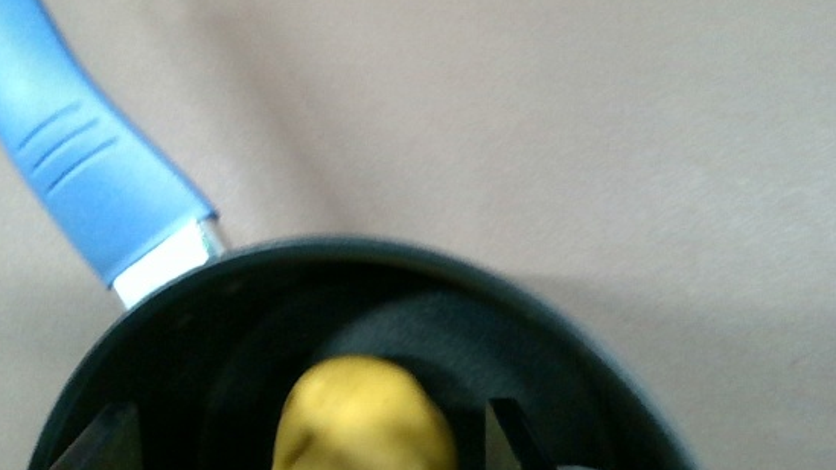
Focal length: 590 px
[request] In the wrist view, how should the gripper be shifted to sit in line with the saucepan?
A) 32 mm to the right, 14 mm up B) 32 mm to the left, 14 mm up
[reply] B)
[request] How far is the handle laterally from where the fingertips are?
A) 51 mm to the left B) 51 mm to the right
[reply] A)
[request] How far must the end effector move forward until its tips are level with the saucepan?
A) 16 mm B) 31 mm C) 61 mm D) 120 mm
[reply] B)
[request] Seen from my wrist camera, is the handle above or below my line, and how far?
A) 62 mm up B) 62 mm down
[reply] A)
